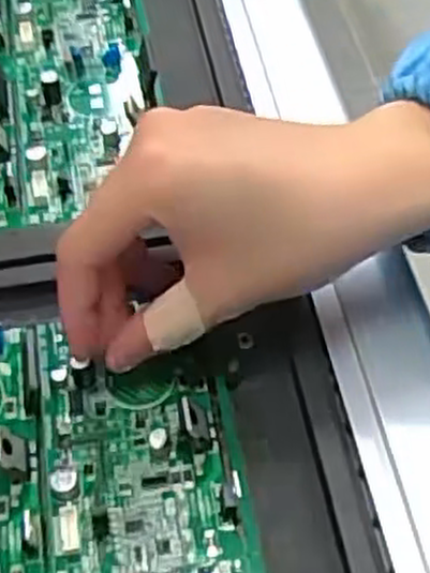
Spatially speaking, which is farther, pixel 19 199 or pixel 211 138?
pixel 19 199

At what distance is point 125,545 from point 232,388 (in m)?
0.075

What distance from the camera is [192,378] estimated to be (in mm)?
350

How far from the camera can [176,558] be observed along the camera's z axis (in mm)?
312

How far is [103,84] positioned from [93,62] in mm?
17

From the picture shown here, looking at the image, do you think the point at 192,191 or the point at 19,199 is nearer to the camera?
the point at 192,191

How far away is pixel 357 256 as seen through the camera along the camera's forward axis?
306mm

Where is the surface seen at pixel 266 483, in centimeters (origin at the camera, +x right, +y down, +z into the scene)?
(1.9, 7.3, 32.4)

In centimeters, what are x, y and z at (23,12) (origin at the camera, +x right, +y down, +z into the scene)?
(-10.6, -15.2, 46.2)

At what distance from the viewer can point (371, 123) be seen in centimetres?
32.0

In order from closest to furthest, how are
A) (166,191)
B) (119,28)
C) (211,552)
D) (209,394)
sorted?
1. (166,191)
2. (211,552)
3. (209,394)
4. (119,28)

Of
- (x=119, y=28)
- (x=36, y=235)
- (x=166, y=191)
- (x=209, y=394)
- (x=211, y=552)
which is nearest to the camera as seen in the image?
(x=166, y=191)

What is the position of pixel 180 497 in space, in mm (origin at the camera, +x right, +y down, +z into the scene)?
(-13, 78, 322)

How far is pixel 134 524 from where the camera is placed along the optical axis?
0.318m

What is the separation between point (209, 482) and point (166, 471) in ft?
0.056

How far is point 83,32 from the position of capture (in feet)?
1.526

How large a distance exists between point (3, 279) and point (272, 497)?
5.74 inches

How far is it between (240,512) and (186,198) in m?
0.119

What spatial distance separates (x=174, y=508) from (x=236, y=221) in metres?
0.110

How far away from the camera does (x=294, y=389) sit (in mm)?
350

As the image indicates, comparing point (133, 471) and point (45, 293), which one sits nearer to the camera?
point (133, 471)

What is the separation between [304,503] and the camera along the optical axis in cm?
32.1

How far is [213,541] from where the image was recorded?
314mm
